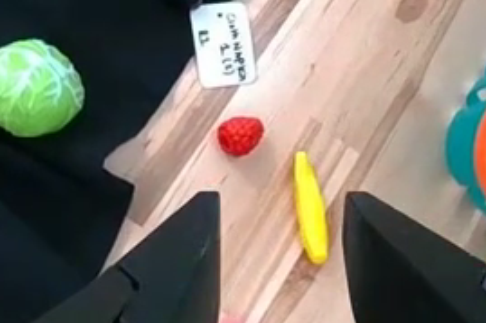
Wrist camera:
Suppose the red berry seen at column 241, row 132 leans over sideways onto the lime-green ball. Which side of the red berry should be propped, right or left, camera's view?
left
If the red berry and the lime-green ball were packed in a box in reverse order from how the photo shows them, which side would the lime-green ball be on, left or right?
right
